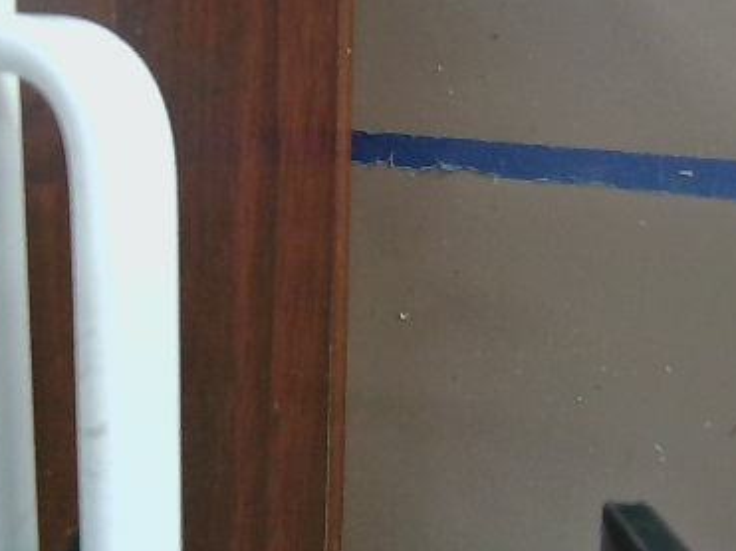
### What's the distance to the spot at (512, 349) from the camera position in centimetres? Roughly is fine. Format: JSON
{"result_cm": 26}

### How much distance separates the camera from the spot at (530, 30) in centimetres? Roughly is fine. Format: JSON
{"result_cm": 24}

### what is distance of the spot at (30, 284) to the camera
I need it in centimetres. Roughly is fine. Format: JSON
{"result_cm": 14}

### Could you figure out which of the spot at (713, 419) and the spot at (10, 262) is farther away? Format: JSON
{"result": "spot at (713, 419)"}

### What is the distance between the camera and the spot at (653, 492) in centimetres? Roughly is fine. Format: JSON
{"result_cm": 25}

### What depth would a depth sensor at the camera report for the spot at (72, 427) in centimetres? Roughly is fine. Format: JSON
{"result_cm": 15}

